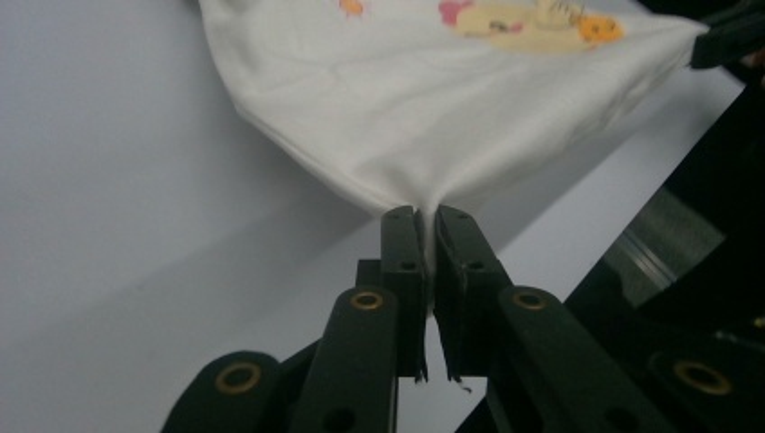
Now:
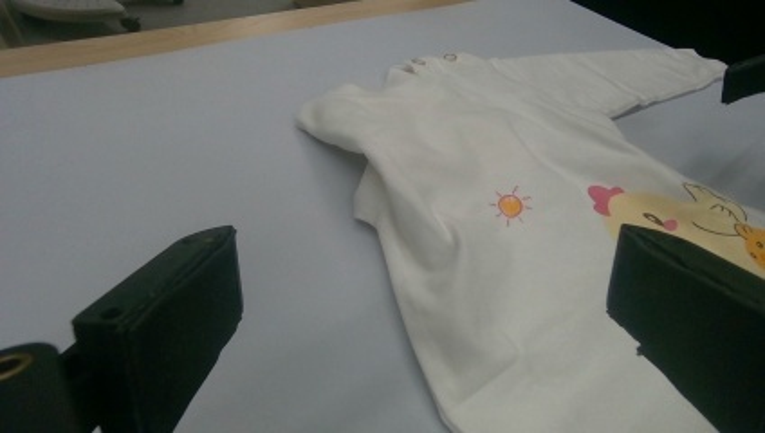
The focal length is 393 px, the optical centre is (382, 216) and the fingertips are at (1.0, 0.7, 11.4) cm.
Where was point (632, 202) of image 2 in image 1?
[481, 13]
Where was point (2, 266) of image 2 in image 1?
out of view
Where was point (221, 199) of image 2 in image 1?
out of view
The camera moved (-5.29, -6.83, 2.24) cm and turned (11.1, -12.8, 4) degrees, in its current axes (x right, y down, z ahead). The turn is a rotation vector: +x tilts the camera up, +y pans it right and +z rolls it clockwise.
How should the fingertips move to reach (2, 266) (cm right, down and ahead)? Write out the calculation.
Match in image 1: out of view, so can't triangulate
Estimated depth ≈ 18.7 cm
Right of the camera ≈ -18.3 cm
Down from the camera ≈ 2.4 cm
From the fingertips = (right, down, depth) - fingertips = (-18.3, 2.4, 18.7) - (1.0, 0.7, 11.4) = (-19.3, 1.7, 7.3) cm
Would the fingertips close on that exact spot? no
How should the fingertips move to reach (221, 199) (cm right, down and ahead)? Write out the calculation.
Match in image 1: out of view, so can't triangulate
Estimated depth ≈ 23.0 cm
Right of the camera = (x - centre x) · depth / focal length = (221 - 382) · 23.0 / 393 = -9.4 cm
Down from the camera = (y - centre y) · depth / focal length = (199 - 216) · 23.0 / 393 = -1.0 cm
From the fingertips = (right, down, depth) - fingertips = (-9.4, -1.0, 23.0) - (1.0, 0.7, 11.4) = (-10.4, -1.7, 11.6) cm
Would the fingertips close on that exact spot? no
